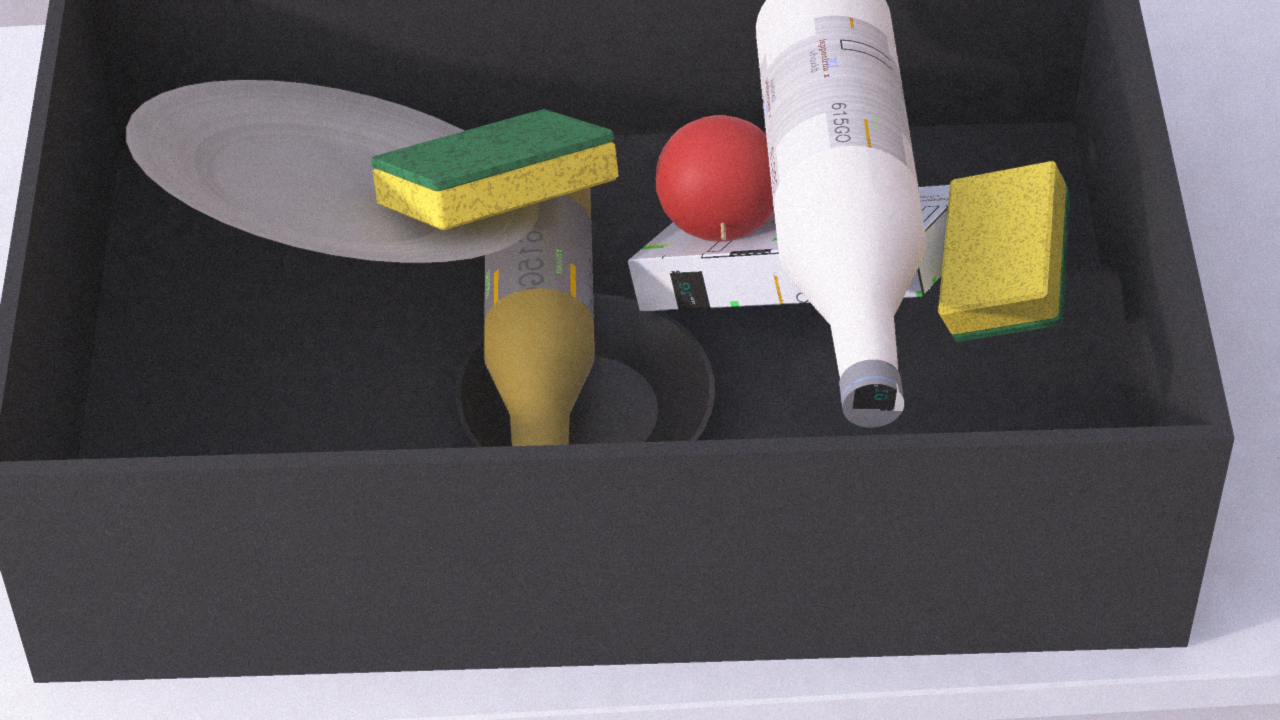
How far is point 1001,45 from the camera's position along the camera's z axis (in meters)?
1.689

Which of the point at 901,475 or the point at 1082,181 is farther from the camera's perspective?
the point at 1082,181

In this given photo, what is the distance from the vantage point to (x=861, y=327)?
55.07 inches

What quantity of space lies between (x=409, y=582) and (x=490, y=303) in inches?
7.77

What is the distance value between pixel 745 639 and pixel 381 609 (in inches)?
7.40

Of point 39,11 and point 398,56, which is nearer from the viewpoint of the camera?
point 398,56

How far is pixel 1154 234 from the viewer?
1.492 m

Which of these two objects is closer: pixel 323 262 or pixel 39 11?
pixel 323 262

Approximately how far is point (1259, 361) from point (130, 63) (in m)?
0.679

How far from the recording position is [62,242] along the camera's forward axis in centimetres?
154.3

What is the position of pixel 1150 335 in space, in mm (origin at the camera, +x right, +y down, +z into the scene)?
(271, -13, 1511)

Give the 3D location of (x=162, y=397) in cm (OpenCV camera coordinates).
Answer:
(-26.9, 2.1, 160.0)

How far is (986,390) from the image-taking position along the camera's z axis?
1.596 metres

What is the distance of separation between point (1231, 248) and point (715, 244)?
31.9cm

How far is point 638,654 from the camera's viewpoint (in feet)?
4.831

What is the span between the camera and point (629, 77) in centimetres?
170.0

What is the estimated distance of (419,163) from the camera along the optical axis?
151.6 cm
